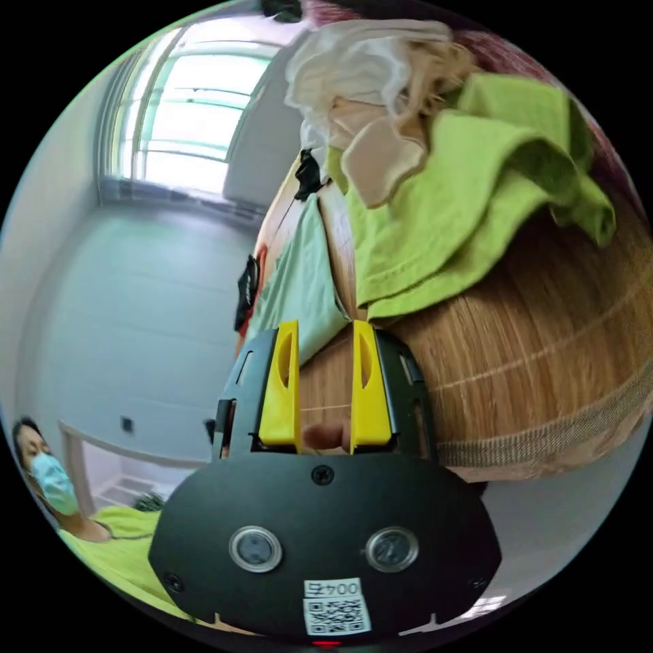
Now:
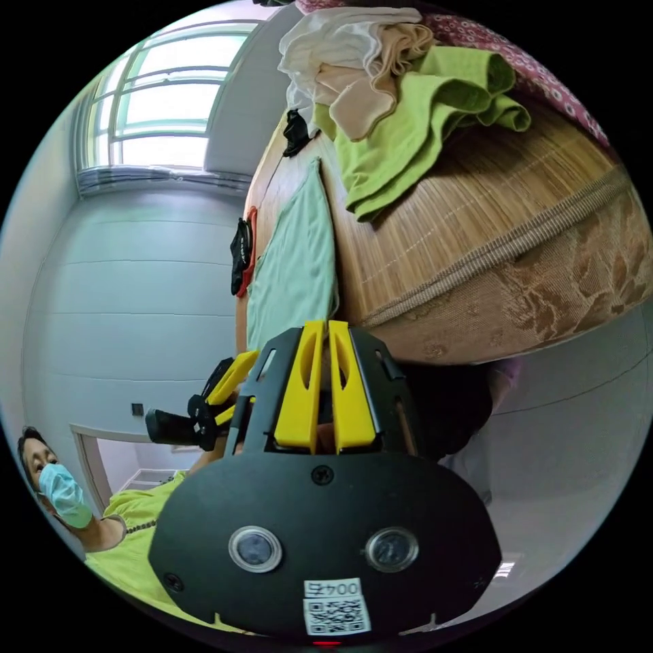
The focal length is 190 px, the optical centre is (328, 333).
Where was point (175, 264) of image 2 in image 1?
[184, 288]
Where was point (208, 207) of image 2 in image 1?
[223, 235]
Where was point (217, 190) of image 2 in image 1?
[233, 218]
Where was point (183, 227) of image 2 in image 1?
[197, 251]
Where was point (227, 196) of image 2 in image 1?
[242, 225]
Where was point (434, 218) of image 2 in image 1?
[464, 367]
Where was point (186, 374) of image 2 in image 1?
[183, 400]
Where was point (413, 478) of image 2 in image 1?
on the gripper
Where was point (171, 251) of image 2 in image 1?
[182, 274]
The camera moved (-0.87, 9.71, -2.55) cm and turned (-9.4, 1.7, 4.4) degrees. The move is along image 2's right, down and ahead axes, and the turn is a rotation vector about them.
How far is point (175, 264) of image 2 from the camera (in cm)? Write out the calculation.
Match in image 1: (184, 288)
Lens distortion: too large to triangulate
Depth by eye ≈ 148.7 cm
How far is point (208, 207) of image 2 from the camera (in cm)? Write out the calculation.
Match in image 1: (223, 235)
Lens distortion: too large to triangulate
Depth by eye ≈ 175.9 cm
